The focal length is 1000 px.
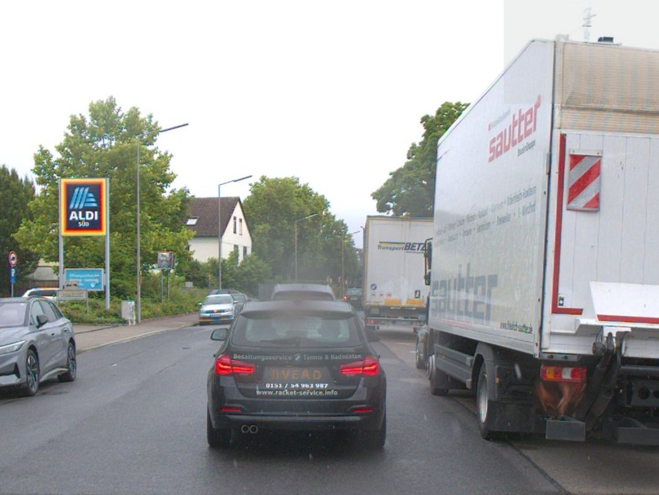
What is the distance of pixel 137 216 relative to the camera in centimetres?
5534

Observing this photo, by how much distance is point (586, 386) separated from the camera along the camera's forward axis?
8.29m

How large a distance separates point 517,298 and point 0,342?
8774mm

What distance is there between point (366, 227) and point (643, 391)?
22073mm

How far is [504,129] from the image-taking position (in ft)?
34.2

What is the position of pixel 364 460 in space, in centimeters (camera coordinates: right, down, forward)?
(32, 186, 913)

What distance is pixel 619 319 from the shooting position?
26.3ft

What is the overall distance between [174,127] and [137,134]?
1103cm

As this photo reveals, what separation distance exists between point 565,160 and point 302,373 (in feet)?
9.53

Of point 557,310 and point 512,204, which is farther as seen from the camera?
point 512,204

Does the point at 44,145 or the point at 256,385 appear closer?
the point at 256,385

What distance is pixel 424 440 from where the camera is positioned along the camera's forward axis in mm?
10448

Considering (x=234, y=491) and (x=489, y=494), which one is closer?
(x=489, y=494)

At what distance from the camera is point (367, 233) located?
32.3 metres

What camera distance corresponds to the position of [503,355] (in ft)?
34.5

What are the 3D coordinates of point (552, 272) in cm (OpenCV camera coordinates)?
(180, 20, 812)

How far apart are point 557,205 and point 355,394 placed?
8.04 ft

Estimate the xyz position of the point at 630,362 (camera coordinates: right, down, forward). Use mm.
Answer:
(3368, 1233, 11262)

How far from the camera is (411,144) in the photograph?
225 feet

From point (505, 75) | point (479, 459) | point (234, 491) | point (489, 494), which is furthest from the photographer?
point (505, 75)

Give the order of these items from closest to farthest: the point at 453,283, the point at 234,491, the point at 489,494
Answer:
the point at 489,494, the point at 234,491, the point at 453,283

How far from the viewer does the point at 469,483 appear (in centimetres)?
829

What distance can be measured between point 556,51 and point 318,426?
146 inches
